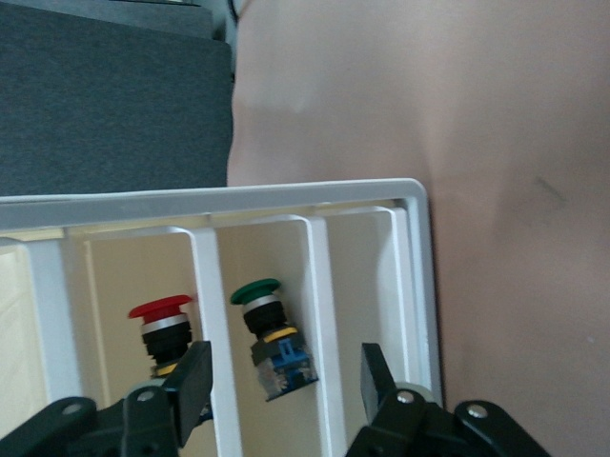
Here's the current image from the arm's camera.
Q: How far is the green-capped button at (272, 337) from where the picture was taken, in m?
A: The green-capped button at (272, 337) sits about 0.244 meters away.
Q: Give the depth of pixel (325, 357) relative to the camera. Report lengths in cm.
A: 21.9 centimeters.
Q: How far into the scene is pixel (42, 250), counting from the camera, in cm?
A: Pixel (42, 250) sits about 15.1 centimeters away.
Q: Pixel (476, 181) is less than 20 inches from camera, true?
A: yes
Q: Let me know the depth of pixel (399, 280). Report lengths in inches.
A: Roughly 9.8 inches from the viewpoint.
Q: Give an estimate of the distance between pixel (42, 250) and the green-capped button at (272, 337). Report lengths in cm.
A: Approximately 14.1 centimeters.
